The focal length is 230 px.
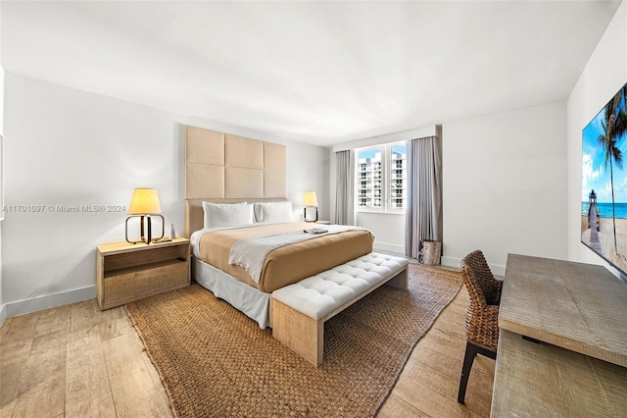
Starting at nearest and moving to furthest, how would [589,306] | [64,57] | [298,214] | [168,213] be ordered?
[589,306], [64,57], [168,213], [298,214]

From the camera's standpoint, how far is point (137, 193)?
276cm

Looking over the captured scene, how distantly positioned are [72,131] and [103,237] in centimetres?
125

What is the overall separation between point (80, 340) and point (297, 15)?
3.05 m

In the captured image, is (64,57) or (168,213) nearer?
(64,57)

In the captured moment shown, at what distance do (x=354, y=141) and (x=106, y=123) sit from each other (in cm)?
425

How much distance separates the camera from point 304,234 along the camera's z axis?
113 inches

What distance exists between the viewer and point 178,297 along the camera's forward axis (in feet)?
8.98

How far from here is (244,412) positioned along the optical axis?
4.26 ft

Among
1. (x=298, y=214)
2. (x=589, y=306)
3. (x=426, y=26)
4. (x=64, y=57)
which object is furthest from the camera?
(x=298, y=214)

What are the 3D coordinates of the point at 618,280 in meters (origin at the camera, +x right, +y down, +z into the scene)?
(1.81, 0.42, 1.38)

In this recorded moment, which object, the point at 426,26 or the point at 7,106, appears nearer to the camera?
the point at 426,26

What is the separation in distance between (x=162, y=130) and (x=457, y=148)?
4518 mm

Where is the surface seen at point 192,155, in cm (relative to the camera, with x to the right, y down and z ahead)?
(-183, -81, 351)

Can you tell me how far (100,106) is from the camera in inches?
109

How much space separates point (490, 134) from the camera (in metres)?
3.50

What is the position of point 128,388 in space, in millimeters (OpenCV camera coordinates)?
(-1172, 1135, 1477)

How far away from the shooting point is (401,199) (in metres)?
4.83

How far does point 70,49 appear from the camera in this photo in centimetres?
197

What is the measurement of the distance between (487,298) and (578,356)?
0.96 meters

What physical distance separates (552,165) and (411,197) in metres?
1.88

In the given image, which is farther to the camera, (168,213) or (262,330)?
(168,213)

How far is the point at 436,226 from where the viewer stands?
408 cm
